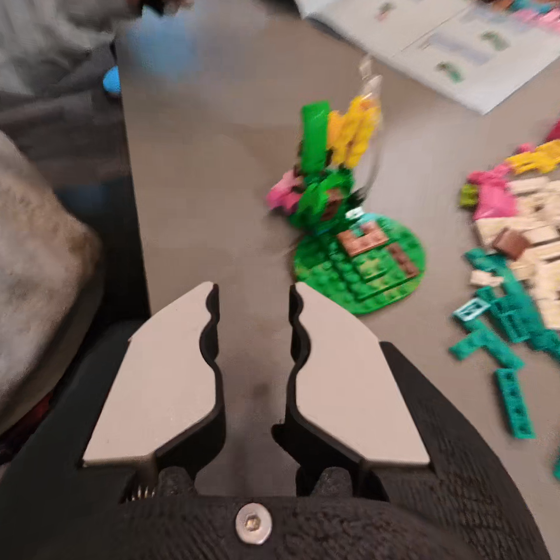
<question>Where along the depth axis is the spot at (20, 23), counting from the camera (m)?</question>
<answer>Roughly 0.274 metres.</answer>
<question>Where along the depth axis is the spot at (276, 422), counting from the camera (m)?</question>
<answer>Roughly 0.153 metres.</answer>
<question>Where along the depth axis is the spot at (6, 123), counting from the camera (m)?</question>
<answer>Roughly 1.370 metres.</answer>
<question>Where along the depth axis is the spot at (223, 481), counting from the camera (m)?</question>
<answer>Roughly 0.140 metres.</answer>
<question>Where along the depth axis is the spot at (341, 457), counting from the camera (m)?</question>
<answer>Roughly 0.063 metres.</answer>
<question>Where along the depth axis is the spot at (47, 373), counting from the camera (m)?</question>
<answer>Roughly 0.228 metres.</answer>
